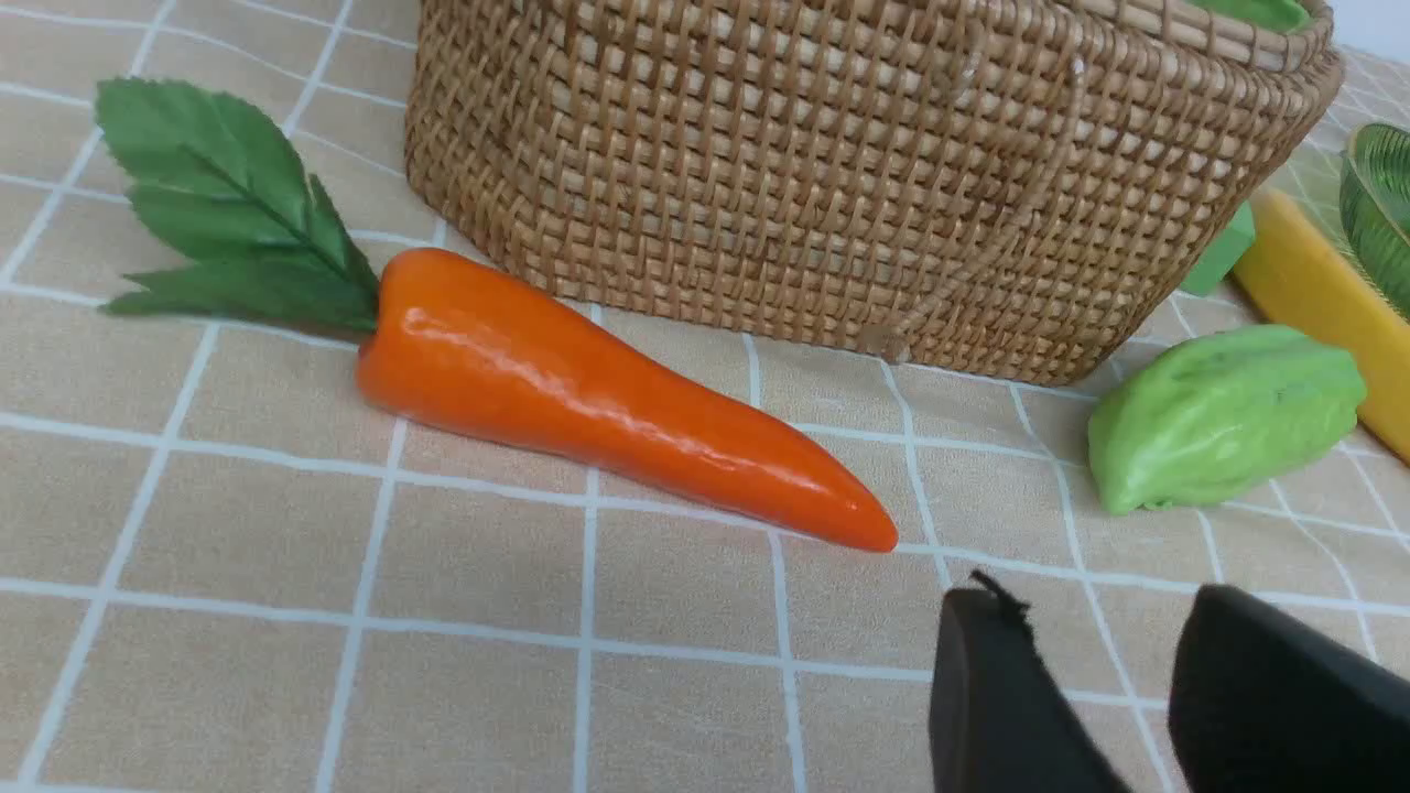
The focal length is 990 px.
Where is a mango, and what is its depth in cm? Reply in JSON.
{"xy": [1236, 409], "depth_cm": 28.1}
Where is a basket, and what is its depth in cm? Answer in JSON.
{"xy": [922, 183], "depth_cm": 27.1}
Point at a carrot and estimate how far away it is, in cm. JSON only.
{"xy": [487, 361], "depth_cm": 22.5}
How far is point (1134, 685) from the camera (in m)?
0.26
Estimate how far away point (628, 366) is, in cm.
24.1
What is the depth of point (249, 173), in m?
0.22
